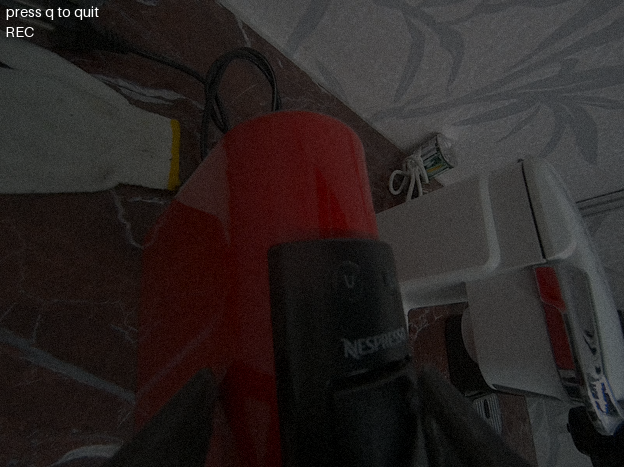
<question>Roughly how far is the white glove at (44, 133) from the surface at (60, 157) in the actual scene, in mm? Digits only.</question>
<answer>21</answer>
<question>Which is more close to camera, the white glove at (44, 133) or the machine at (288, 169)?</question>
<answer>machine</answer>
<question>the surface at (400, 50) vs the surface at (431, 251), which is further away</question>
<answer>surface at (400, 50)</answer>
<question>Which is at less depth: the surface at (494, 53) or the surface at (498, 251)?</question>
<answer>surface at (498, 251)</answer>
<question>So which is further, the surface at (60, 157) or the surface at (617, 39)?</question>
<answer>surface at (617, 39)</answer>
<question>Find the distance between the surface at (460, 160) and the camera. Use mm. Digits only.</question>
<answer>620</answer>
